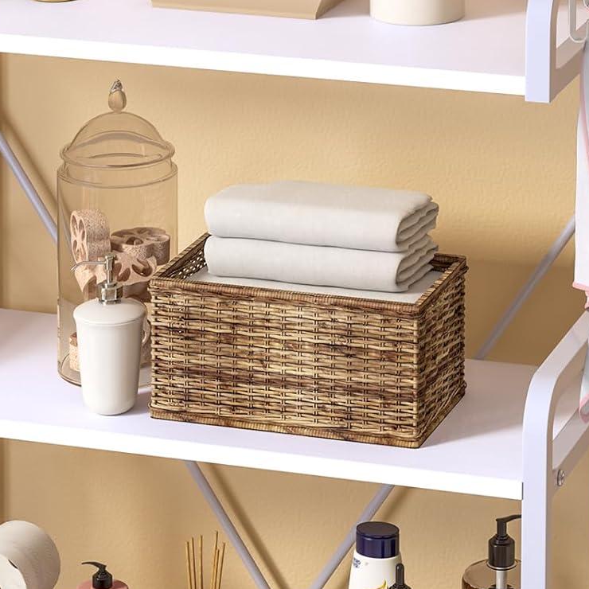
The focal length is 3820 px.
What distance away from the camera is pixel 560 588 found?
4.31m

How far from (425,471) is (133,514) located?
1.02m

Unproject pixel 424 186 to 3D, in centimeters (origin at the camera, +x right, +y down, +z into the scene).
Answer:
(14, -12, 421)

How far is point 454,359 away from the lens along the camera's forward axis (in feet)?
12.7

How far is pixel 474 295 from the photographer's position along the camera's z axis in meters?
4.24

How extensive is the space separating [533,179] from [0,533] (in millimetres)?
696

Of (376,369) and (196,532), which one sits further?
(196,532)

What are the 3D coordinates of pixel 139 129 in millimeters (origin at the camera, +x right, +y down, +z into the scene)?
(-169, -181, 4180)

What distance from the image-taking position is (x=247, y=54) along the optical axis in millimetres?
3551

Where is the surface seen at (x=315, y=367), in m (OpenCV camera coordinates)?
(0.02, 0.07, 3.71)

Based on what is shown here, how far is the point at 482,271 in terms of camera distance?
4219 mm

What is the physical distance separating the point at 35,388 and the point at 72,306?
0.42ft

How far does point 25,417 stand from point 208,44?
47cm

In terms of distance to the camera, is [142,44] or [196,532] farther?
[196,532]

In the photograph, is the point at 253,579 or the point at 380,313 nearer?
the point at 380,313

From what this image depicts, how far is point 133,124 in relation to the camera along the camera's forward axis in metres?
4.18

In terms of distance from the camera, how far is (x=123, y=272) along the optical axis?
13.1ft

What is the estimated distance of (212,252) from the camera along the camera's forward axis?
3779 millimetres

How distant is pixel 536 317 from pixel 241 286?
0.57 meters

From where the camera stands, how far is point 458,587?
437 cm

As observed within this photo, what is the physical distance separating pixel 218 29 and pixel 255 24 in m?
0.05
